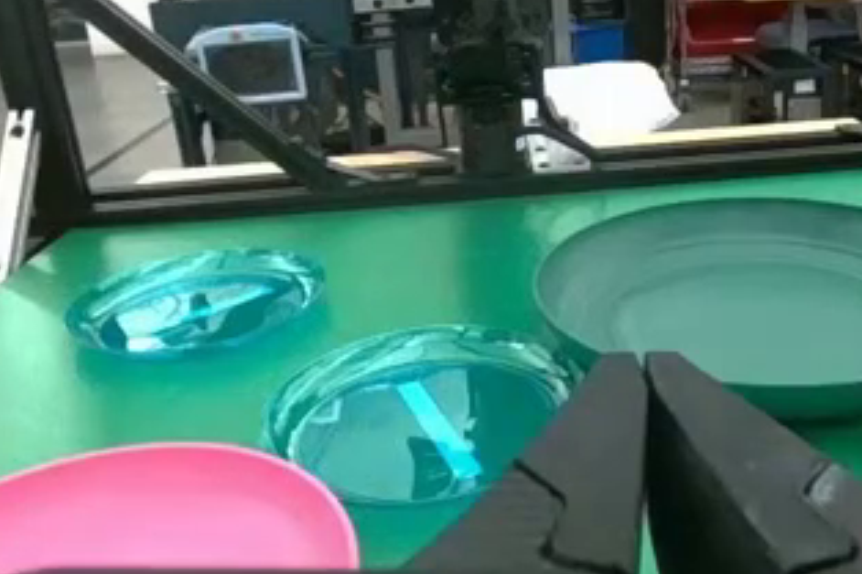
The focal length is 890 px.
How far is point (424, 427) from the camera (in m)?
0.43
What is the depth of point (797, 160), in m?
0.76
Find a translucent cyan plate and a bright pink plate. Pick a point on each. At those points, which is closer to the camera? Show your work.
Translucent cyan plate: at (196, 300), depth ≈ 55.2 cm
Bright pink plate: at (152, 503), depth ≈ 36.9 cm
Comparison: 36.9 < 55.2
Closer to the camera: bright pink plate
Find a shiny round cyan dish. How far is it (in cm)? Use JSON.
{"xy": [415, 407], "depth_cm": 44.6}
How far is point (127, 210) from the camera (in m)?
0.74
